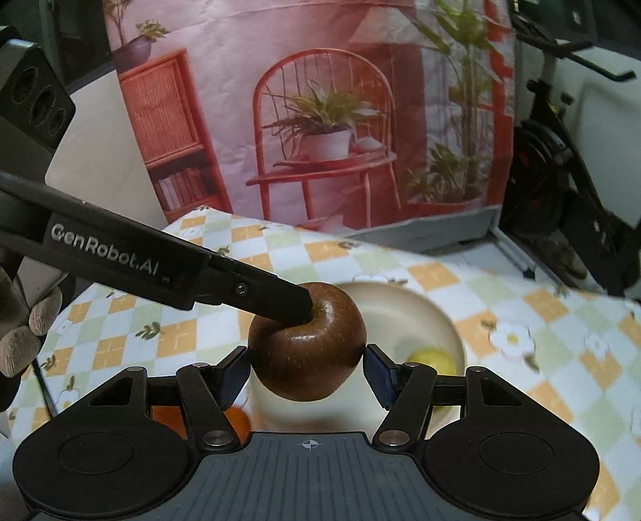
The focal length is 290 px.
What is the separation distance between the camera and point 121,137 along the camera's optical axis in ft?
2.947

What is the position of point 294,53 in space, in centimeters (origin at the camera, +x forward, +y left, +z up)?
(61.8, 3.1, 59.5)

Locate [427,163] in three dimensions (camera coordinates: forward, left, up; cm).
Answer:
(87.8, -40.0, 38.5)

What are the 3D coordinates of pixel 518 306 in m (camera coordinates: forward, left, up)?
(0.289, -0.252, -0.031)

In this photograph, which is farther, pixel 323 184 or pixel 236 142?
pixel 323 184

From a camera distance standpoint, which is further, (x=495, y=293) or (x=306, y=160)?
(x=306, y=160)

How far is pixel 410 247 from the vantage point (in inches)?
42.65

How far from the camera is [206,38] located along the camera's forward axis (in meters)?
0.548

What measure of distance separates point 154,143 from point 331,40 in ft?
1.833

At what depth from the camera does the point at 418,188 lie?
36.67 inches

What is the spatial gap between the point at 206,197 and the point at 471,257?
3.380ft

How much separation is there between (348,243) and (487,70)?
2.842 ft

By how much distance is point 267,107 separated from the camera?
2.309 ft

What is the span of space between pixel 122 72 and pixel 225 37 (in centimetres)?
29.7

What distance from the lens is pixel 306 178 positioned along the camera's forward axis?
33.58 inches

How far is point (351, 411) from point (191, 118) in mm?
785

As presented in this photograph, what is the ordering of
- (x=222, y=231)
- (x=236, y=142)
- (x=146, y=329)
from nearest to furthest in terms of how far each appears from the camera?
1. (x=146, y=329)
2. (x=222, y=231)
3. (x=236, y=142)

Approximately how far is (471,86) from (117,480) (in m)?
1.107

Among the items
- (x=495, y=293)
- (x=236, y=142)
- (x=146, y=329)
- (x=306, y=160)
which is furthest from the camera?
(x=306, y=160)

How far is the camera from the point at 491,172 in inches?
35.87

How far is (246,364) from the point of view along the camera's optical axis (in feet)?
0.423

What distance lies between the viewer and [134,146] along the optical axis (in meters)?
0.933
